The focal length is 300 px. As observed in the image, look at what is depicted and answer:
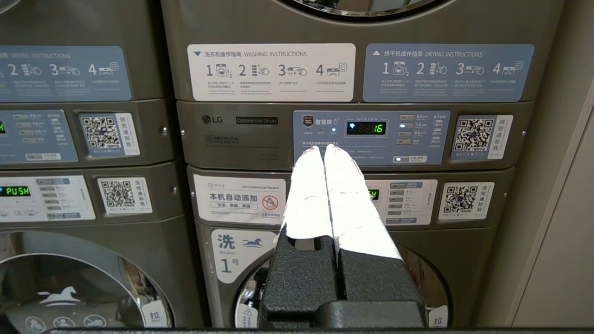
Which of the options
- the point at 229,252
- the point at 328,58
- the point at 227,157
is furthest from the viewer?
the point at 229,252

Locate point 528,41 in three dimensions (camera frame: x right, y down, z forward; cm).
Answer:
(38.1, -21.0, 49.9)

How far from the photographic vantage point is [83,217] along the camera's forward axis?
2.116ft

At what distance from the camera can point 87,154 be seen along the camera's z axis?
59.5cm

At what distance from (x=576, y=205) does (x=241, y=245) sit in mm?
712

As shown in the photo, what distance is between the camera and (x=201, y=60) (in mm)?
517

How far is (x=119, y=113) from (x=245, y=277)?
436 mm

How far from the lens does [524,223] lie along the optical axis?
68.3 cm

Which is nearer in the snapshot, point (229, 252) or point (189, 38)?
point (189, 38)

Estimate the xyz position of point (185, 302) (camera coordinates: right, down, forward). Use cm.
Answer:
(-29.2, 34.6, 77.4)

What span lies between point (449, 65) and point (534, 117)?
0.27 m

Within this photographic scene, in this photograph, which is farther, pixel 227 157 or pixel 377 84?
pixel 227 157

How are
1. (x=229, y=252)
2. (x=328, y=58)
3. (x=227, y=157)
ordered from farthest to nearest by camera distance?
(x=229, y=252)
(x=227, y=157)
(x=328, y=58)

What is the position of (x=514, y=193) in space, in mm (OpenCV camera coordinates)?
(495, 58, 691)

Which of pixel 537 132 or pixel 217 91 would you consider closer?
pixel 217 91

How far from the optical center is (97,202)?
636 millimetres

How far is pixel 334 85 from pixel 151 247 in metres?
0.54

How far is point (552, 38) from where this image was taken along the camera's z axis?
0.52 m

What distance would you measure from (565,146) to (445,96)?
0.28m

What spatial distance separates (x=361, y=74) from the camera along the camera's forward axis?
1.671ft

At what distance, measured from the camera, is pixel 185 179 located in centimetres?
67.7

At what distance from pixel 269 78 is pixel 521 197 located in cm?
61.6

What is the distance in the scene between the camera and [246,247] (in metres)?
0.66
